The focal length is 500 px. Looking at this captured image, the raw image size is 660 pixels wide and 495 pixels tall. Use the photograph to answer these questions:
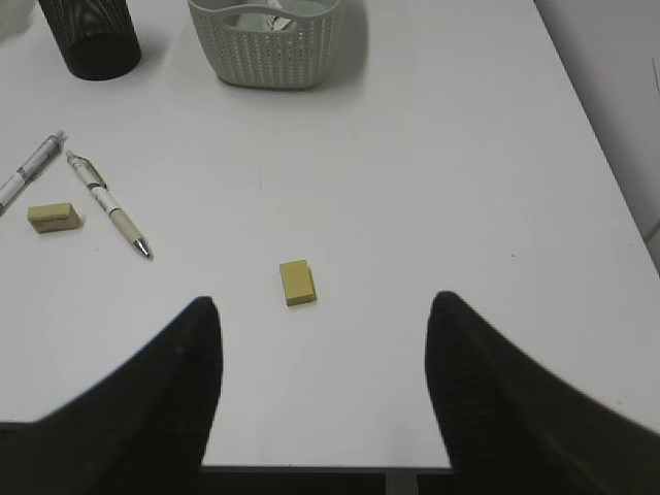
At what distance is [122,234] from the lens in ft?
1.351

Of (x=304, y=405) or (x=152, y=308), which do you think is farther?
(x=152, y=308)

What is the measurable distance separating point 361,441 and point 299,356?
6.9 centimetres

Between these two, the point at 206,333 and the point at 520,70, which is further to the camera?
the point at 520,70

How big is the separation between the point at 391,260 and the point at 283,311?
3.75 inches

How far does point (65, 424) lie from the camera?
0.070 metres

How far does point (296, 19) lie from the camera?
458 mm

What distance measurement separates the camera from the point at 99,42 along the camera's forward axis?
507 mm

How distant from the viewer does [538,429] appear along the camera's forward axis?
0.069 meters

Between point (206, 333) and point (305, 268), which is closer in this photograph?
point (206, 333)

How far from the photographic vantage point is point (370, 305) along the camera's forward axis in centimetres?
37.6

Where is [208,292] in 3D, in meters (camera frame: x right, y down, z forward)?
(-0.093, 0.048, 0.381)

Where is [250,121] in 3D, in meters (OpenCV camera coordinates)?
(-0.081, -0.105, 0.499)

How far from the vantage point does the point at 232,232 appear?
16.36 inches

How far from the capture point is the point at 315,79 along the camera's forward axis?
523mm

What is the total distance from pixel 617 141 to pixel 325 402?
1.247 feet

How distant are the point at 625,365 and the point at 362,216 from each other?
0.720 feet

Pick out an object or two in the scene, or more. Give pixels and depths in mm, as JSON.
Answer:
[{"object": "basket", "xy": [273, 57], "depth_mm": 488}, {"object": "eraser", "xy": [297, 283], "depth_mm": 375}]
